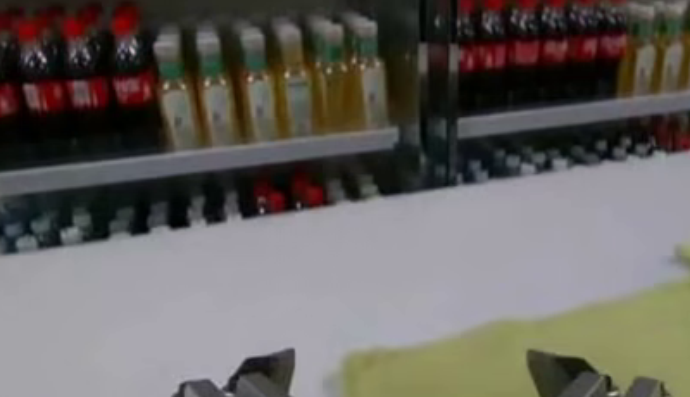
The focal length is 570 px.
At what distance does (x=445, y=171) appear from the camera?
1.090m

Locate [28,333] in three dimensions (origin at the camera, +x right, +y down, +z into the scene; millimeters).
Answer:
(-229, 98, 420)

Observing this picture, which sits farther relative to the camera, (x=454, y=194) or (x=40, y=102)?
(x=40, y=102)

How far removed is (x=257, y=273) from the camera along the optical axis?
48.0 cm

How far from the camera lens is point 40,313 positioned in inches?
17.55

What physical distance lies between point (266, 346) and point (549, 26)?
1.010 metres

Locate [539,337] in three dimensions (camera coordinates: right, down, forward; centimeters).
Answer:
(13.2, 9.4, 37.4)

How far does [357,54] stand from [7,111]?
607 mm

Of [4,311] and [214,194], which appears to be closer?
[4,311]

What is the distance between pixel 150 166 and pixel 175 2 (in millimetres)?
431

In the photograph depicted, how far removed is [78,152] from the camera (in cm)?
102.2

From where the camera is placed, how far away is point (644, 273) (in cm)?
44.3

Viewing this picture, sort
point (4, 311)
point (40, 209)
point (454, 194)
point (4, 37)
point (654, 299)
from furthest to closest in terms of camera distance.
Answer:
point (40, 209) > point (4, 37) > point (454, 194) > point (4, 311) > point (654, 299)

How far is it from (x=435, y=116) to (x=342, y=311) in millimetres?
693

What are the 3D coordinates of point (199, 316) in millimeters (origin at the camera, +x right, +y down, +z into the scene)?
(-108, 88, 426)

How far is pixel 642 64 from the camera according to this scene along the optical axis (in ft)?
4.026

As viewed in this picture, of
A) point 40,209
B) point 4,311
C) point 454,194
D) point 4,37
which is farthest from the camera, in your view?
point 40,209

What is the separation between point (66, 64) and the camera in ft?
3.191

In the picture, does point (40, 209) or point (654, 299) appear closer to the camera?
point (654, 299)

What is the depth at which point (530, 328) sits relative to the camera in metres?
0.383

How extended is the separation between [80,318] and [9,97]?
681mm

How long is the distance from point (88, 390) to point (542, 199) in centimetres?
44.7

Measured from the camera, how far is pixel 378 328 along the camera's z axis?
398 mm
